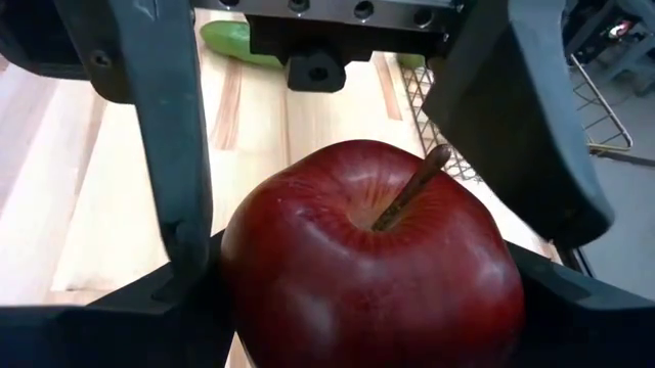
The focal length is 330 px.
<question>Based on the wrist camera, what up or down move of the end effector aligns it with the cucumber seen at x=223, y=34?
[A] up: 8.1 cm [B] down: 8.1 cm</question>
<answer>[A] up: 8.1 cm</answer>
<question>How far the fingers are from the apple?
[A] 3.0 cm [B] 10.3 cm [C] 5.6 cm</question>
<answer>[C] 5.6 cm</answer>
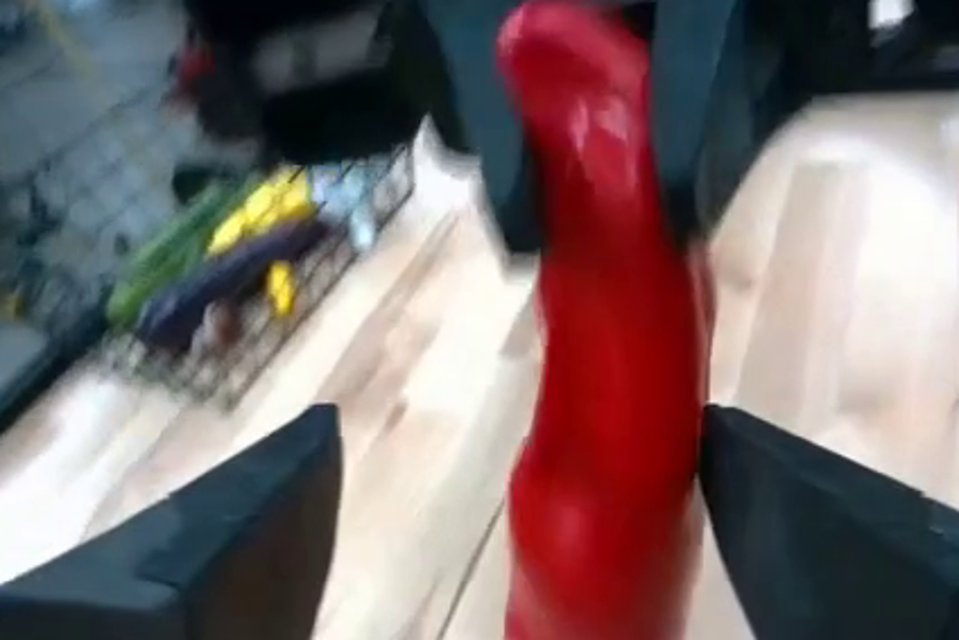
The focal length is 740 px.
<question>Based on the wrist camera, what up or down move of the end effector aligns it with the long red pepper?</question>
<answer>down: 1.0 cm</answer>
